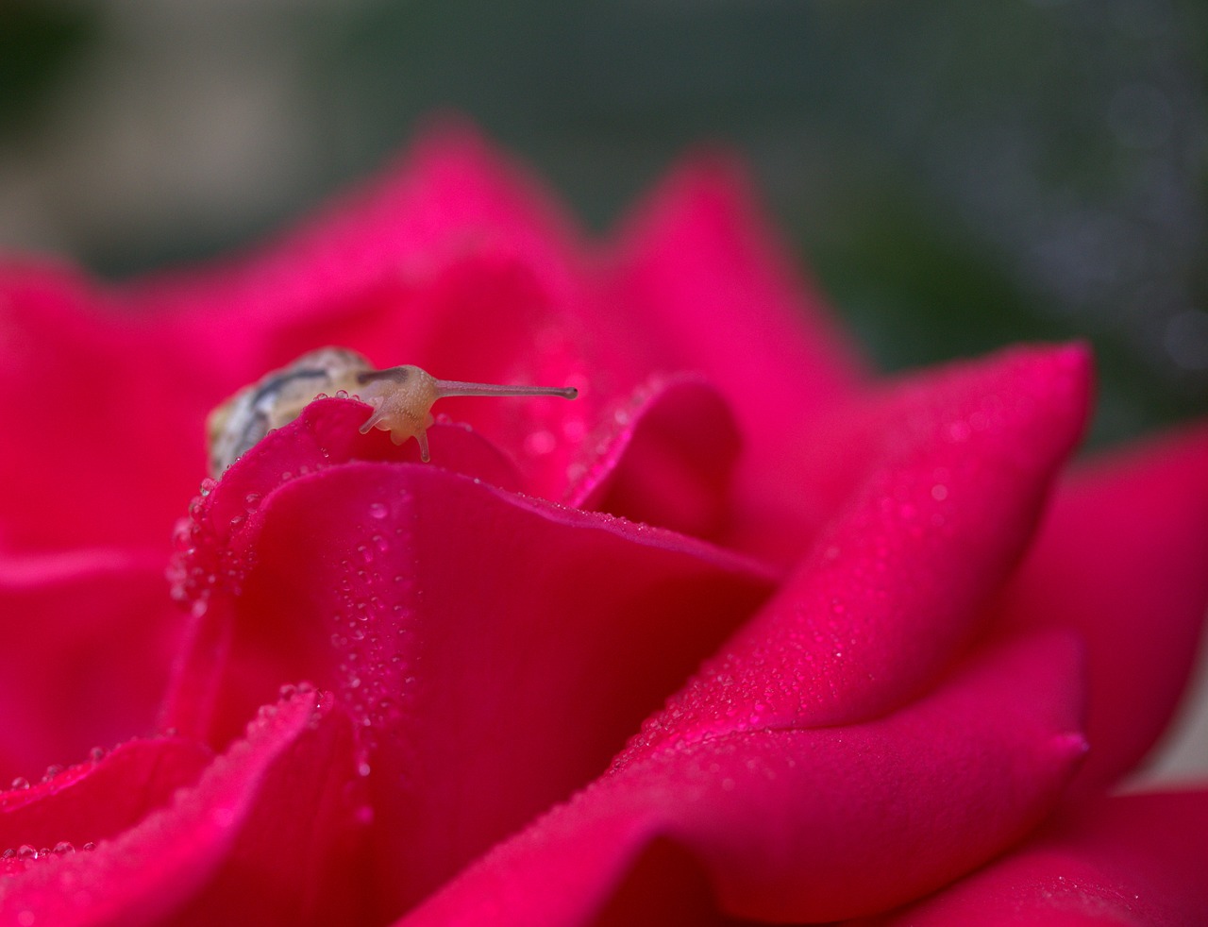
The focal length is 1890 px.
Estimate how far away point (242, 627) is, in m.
0.09
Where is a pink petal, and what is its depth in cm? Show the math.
Position in the image: (452, 638)
Edge pixels: (201, 619), (713, 648)
Apparent size = √((713 - 201)² + (648 - 619)²) = 513 px
True size ≈ 2.4 cm
Distance from the camera = focal length · true size / apparent size = 1890 · 2.4 / 513 = 8.8 cm
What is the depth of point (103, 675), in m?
0.11
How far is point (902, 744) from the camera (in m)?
0.09
